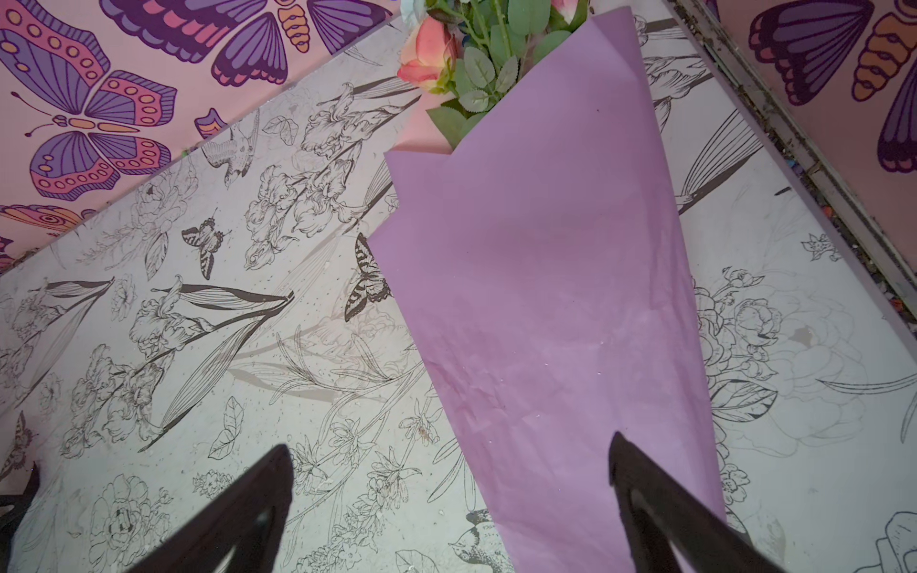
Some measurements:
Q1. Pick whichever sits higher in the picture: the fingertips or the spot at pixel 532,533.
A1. the fingertips

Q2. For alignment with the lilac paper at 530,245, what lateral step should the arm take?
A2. right 7.0 cm

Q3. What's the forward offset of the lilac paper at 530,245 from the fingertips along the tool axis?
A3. 18.9 cm

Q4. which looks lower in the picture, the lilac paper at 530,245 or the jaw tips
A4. the jaw tips

